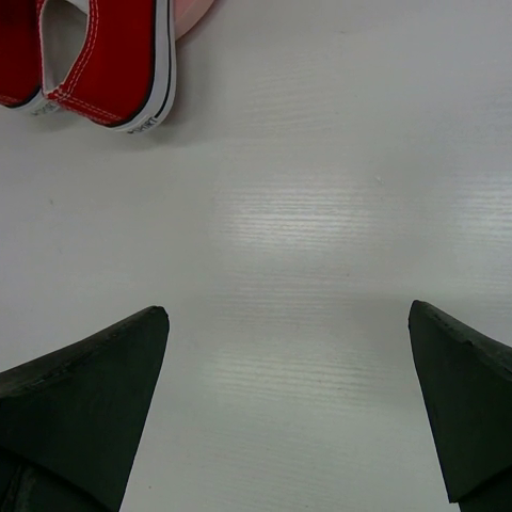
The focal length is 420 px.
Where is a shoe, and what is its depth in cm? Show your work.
Position in the image: (109, 63)
Endpoints: (42, 66), (175, 66)
Apparent size = 175 - 42 = 133 px
True size ≈ 7.8 cm
Depth = focal length × true size / apparent size = 420 × 7.8 / 133 = 24.6 cm
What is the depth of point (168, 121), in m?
0.33
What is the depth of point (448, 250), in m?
0.27
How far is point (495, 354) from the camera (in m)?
0.10
